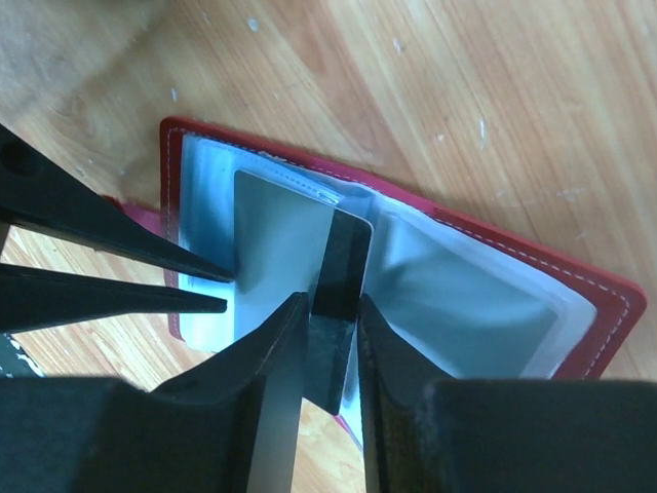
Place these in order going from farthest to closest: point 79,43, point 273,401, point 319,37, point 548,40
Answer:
point 79,43
point 319,37
point 548,40
point 273,401

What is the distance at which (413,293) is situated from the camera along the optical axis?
0.146 metres

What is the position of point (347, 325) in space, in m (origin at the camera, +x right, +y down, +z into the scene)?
(0.007, 0.027, 0.155)

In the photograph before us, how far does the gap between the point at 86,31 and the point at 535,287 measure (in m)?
0.174

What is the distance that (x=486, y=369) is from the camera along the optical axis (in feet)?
0.484

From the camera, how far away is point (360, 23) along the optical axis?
121mm

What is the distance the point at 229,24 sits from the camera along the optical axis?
0.446ft

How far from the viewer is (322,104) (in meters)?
0.136

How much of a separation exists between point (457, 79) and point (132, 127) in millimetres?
120

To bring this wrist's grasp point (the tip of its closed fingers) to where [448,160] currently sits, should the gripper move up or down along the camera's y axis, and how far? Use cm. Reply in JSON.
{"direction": "up", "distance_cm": 4.4}

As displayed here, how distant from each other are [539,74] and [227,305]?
0.134 m

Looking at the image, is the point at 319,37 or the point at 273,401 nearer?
the point at 273,401

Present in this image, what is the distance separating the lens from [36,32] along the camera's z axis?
0.165m

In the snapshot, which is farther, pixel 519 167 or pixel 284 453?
pixel 519 167

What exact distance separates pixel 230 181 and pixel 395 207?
6.0cm

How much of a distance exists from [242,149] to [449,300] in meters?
0.086

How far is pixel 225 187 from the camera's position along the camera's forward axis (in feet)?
0.525

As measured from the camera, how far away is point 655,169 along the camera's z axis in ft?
0.357

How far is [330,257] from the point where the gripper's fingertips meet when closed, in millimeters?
15

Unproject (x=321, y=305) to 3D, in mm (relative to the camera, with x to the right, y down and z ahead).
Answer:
(-2, 21, 156)

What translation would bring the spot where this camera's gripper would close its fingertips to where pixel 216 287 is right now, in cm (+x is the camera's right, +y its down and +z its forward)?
(-4.4, -0.3, 2.5)

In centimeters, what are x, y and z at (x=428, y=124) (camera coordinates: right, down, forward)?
(2.9, -3.5, 12.6)

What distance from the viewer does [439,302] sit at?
0.144 meters

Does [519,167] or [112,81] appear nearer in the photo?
[519,167]

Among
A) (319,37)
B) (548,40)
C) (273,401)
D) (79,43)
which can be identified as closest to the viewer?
(273,401)

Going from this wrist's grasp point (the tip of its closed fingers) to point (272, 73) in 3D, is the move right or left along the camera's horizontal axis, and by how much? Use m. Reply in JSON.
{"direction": "left", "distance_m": 0.018}
